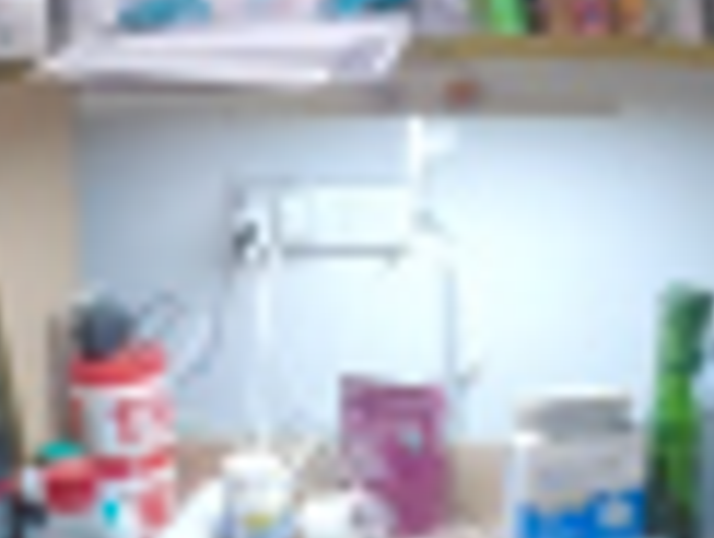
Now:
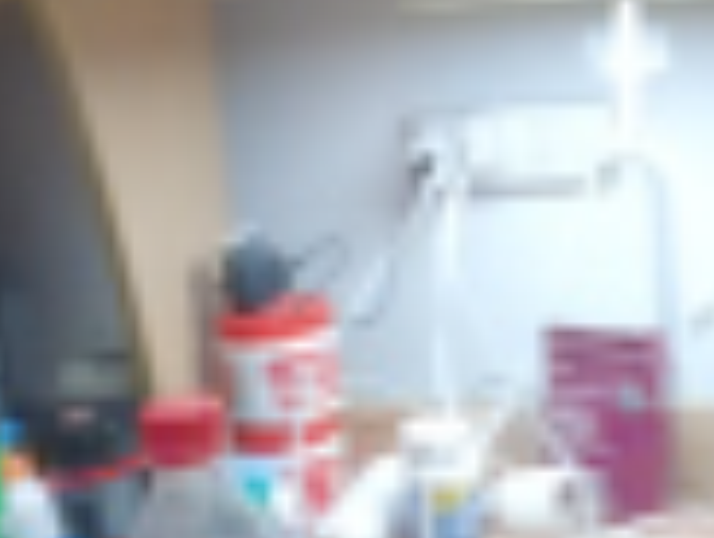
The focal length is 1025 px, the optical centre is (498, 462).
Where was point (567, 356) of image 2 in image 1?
[358, 403]
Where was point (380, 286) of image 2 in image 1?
[207, 339]
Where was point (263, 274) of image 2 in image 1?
[110, 328]
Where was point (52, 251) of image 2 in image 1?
out of view
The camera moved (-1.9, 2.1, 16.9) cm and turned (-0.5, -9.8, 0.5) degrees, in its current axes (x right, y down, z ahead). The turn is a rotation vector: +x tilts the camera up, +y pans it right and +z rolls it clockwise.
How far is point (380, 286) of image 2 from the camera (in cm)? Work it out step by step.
Match in image 1: (207, 339)
Lens distortion: too large to triangulate
Estimated depth: about 100.5 cm
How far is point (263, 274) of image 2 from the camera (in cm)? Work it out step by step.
Match in image 1: (110, 328)
Lens distortion: too large to triangulate
Estimated depth: about 81.2 cm
